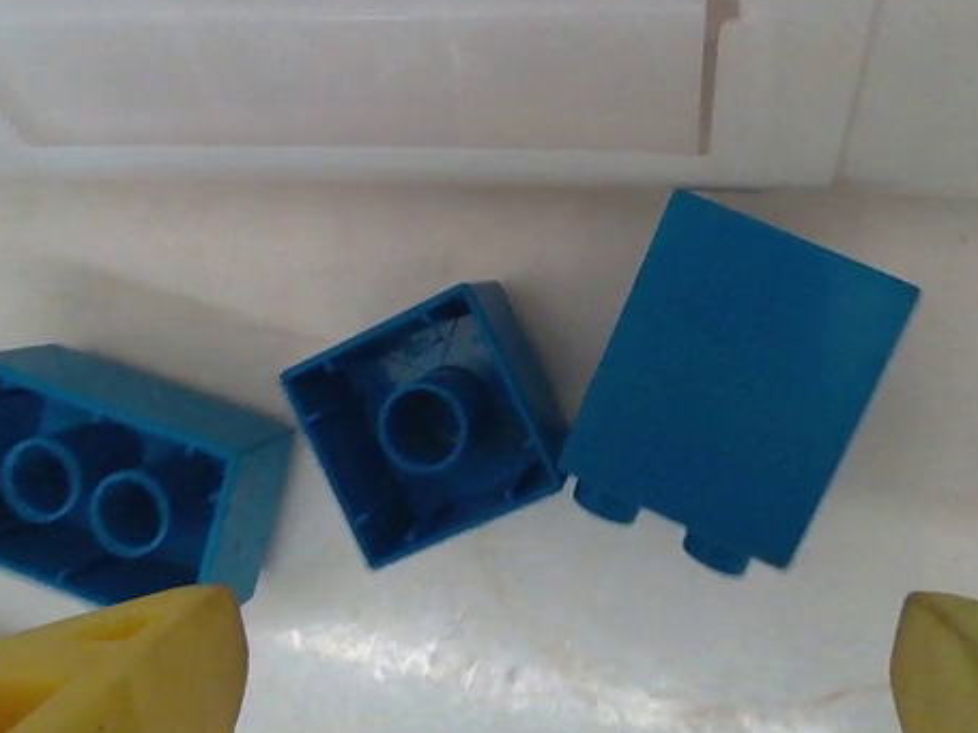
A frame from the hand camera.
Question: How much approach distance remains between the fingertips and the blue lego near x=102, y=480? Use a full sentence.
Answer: The fingertips would draw level with the blue lego near x=102, y=480 after a forward move of 1.4 in.

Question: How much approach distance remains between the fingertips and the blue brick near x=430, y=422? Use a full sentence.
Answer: The fingertips would draw level with the blue brick near x=430, y=422 after a forward move of 1.5 in.

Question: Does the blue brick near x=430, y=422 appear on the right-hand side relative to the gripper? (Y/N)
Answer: N

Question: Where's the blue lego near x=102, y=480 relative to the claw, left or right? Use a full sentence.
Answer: In the photo, the blue lego near x=102, y=480 is found to the left of the gripper.

